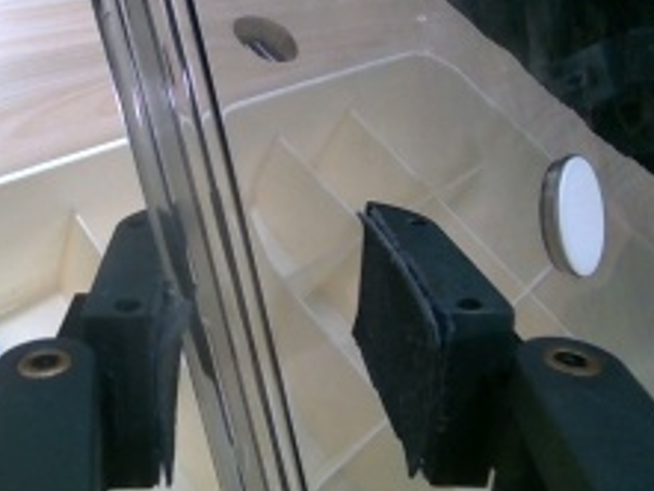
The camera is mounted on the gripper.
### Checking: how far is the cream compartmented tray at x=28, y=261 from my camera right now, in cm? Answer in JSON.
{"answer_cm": 22.8}

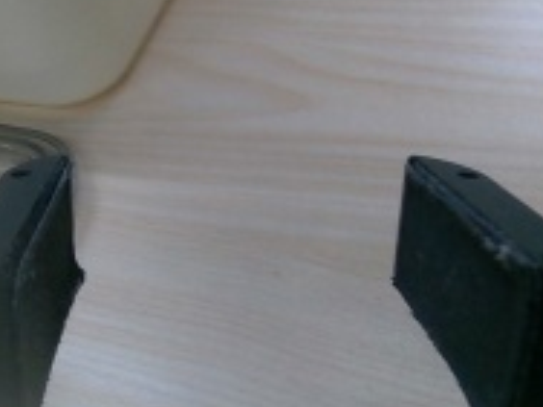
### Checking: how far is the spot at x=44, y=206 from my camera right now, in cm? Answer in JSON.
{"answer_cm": 8.0}

